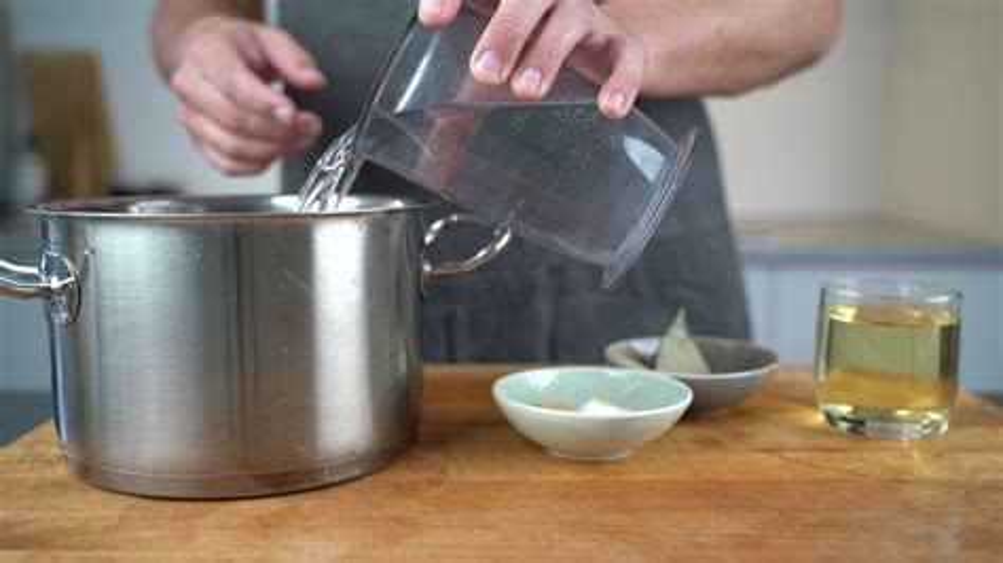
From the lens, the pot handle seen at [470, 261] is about 886 millimetres away.
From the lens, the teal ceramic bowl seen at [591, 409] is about 853 millimetres away.
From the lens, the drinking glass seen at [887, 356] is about 888 millimetres away.
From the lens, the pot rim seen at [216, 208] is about 944 millimetres away.
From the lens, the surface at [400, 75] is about 794 millimetres away.
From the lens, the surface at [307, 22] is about 1197 millimetres away.
